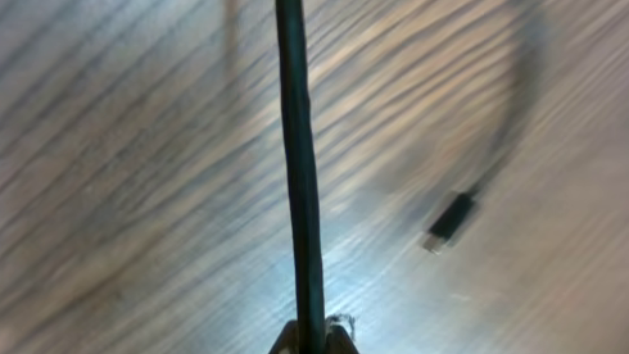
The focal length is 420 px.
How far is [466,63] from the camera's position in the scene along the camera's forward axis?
0.605 ft

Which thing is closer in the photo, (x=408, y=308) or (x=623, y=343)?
(x=408, y=308)

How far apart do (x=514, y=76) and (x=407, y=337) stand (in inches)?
5.49

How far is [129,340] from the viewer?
167mm

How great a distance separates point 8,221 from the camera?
0.14 metres

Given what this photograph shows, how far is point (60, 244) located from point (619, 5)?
0.882ft

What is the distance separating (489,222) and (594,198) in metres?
0.07

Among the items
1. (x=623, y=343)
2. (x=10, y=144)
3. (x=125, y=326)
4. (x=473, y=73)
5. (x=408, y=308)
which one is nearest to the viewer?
(x=10, y=144)

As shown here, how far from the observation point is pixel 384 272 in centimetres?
19.8

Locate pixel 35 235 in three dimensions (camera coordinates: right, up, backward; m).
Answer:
(-0.099, -0.021, -0.147)

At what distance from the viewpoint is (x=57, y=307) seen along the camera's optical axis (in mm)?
155

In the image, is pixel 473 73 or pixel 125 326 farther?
pixel 473 73

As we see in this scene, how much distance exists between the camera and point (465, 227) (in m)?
0.21

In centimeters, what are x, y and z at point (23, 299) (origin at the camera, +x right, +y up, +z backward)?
(-10.6, -4.5, -15.1)

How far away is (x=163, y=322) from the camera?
0.17 metres

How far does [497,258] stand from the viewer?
21.9cm

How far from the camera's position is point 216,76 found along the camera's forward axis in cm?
15.4

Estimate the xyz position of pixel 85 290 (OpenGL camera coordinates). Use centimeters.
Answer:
(-8.7, -4.3, -15.7)

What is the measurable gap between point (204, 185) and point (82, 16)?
0.225 feet

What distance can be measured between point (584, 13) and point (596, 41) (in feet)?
0.05

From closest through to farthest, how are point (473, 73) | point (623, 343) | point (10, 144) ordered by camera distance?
point (10, 144) < point (473, 73) < point (623, 343)

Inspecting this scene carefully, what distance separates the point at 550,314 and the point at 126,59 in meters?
0.26

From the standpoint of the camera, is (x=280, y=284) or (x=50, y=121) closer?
(x=50, y=121)
